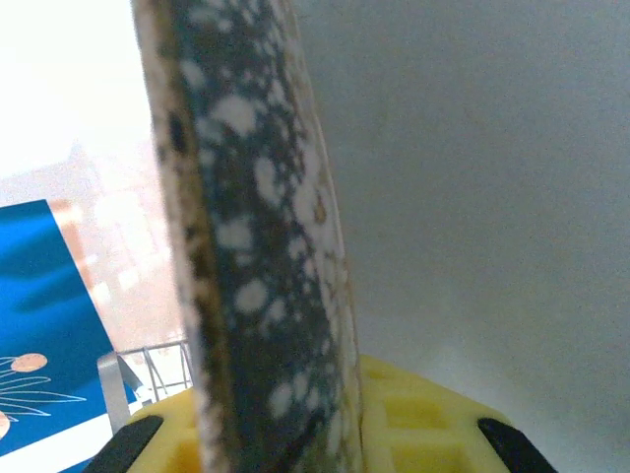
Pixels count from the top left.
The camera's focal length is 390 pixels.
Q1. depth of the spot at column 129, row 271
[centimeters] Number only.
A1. 44.8

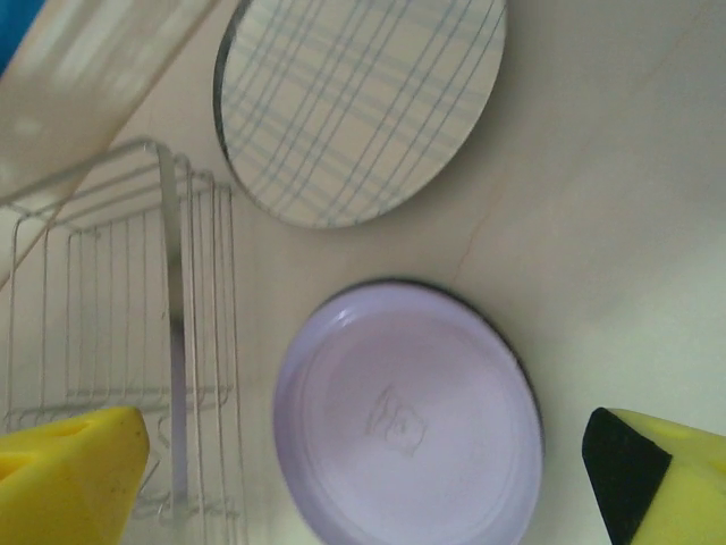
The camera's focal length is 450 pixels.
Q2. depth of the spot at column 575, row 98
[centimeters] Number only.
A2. 30.4

